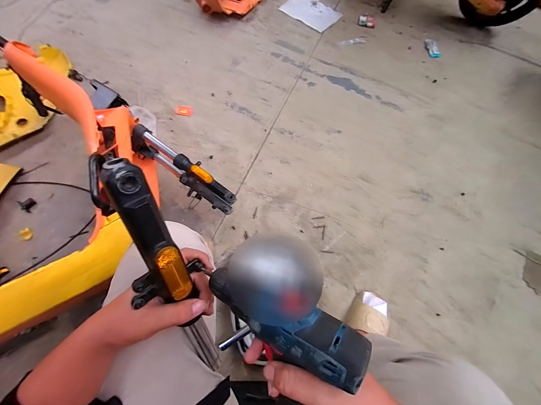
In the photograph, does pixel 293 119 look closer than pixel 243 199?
No

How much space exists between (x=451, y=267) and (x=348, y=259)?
0.348 metres

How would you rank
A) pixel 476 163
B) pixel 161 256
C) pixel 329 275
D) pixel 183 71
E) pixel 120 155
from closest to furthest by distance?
pixel 161 256 < pixel 120 155 < pixel 329 275 < pixel 476 163 < pixel 183 71

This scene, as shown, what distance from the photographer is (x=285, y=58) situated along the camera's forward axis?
1208 millimetres

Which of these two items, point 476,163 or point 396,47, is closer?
point 476,163

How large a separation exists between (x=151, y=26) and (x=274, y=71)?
2.446ft

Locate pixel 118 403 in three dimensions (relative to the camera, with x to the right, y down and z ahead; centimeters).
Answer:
(-18.9, 25.0, 30.0)

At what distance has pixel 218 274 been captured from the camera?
28.0 centimetres

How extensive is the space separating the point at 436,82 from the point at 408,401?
1305 millimetres

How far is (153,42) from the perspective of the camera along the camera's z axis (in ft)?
4.171

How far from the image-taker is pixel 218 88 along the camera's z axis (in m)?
1.128

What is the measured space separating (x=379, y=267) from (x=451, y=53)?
111.1 cm

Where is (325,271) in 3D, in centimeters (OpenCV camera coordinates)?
(19.3, 24.5, 85.0)

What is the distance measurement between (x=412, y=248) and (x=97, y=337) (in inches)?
36.64

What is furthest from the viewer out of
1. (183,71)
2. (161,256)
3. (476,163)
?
(183,71)

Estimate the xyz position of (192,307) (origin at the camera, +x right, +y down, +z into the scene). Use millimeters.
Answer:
(-91, 121, 279)

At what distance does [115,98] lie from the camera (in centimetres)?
76.1

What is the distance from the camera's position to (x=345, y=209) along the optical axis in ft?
3.085

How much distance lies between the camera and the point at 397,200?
3.123 ft

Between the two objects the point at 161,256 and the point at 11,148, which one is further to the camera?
the point at 11,148

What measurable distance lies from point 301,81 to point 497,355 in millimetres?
1269

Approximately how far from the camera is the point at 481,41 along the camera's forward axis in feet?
3.865

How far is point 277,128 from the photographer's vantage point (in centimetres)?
105.7
